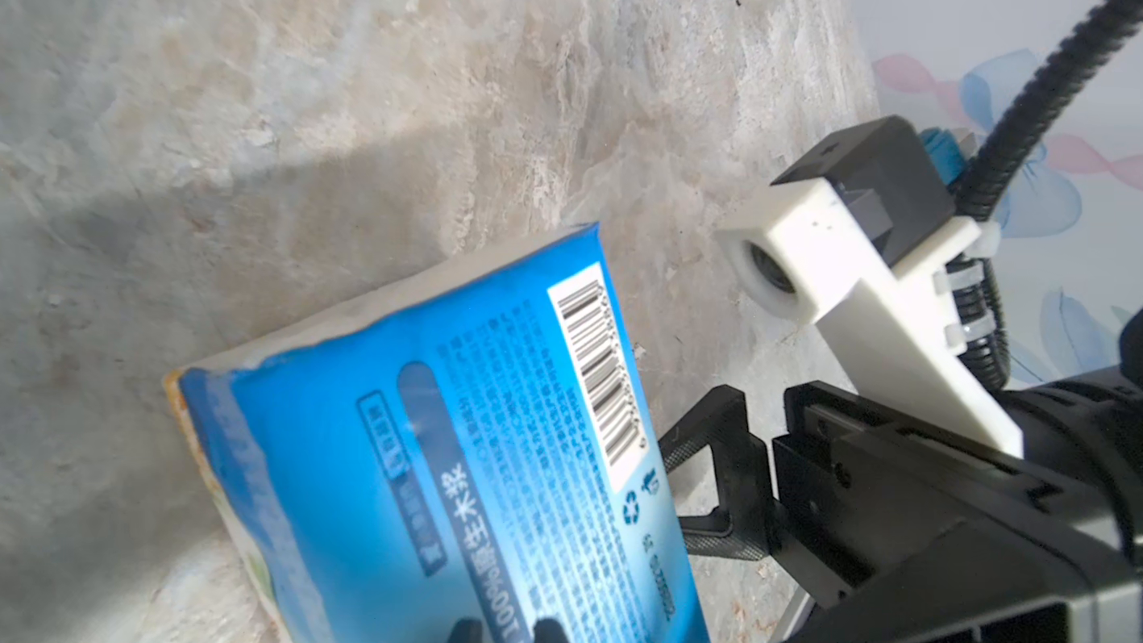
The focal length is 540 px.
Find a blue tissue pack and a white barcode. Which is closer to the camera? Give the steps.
Blue tissue pack: pixel (426, 453), depth ≈ 9.4 cm
White barcode: pixel (582, 306), depth ≈ 12.0 cm
Depths: 9.4 < 12.0
Closer to the camera: blue tissue pack
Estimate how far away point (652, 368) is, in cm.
24.1
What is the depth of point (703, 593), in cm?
25.7
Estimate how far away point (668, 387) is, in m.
0.248
